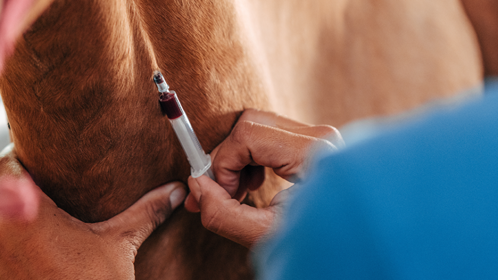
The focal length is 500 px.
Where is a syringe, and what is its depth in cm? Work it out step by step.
Pixel: (182, 129)
Endpoints: (154, 71), (212, 179)
Size in the image = √((212 − 154)² + (179 − 71)²) = 123 px
Physical size ≈ 8.3 cm
Depth = focal length × physical size / size in the image = 500 × 8.3 / 123 = 33.7 cm
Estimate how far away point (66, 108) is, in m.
0.297
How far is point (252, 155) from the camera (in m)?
0.353
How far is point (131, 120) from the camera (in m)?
0.321
